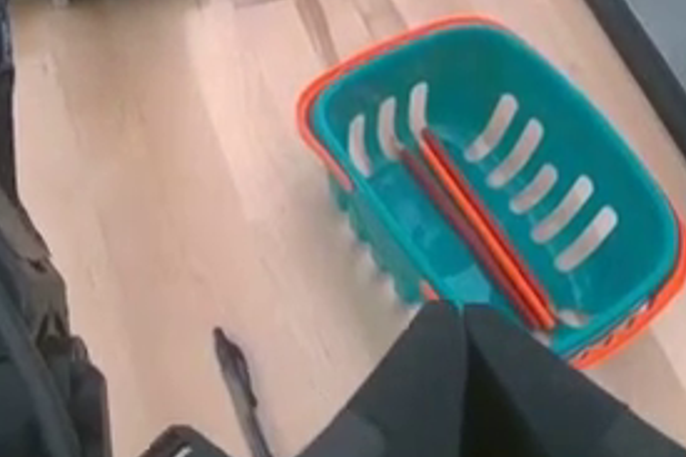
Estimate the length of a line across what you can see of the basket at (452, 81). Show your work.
Physical size: about 23.9 cm
Edges: (384, 43), (609, 351)
Apparent size = sqrt((609 - 384)^2 + (351 - 43)^2) = 381 px
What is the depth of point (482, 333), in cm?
9.4
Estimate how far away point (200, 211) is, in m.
0.559
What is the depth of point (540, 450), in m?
0.068
